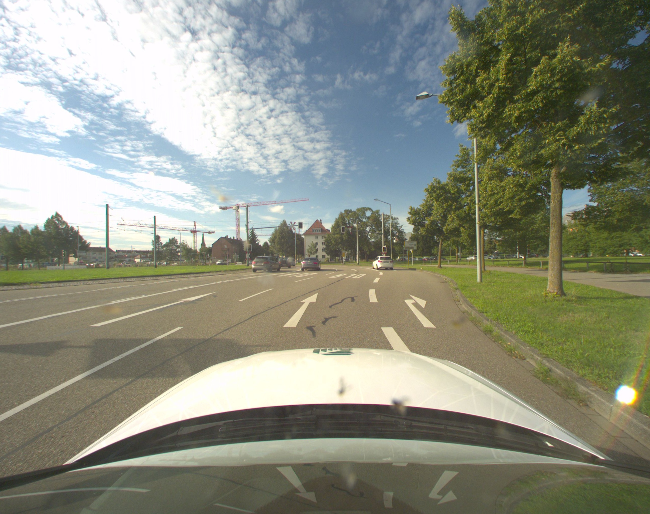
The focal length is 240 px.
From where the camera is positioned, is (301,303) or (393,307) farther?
(301,303)

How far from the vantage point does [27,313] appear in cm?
678

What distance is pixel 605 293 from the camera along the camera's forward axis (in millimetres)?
7976

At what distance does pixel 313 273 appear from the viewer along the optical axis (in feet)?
70.5

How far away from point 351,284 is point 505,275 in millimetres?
9865

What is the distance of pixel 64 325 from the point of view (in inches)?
220

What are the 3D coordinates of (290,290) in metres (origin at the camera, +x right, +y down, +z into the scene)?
(-1.73, 1.53, 10.87)

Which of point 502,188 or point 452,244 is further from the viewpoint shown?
point 452,244

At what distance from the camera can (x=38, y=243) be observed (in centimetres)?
5994

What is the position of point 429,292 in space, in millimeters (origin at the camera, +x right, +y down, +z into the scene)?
(4117, 1494, 9993)

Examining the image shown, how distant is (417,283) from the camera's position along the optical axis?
1306cm

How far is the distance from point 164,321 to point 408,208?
25.8m

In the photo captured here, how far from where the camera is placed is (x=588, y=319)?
5.28m

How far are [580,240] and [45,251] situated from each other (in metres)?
122

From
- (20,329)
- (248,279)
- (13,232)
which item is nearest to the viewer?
(20,329)

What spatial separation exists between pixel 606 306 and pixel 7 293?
851 inches

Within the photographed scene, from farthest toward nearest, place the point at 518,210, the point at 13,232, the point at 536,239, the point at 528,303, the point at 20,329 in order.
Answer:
the point at 13,232 > the point at 536,239 > the point at 518,210 > the point at 528,303 > the point at 20,329

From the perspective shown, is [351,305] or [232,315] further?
[351,305]

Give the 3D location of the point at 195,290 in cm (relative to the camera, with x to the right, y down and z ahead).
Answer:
(-622, 159, 1127)

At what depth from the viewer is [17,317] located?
651 centimetres

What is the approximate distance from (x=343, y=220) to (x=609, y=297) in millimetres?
47080

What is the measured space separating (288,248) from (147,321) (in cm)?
5828

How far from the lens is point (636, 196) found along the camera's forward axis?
46.4ft
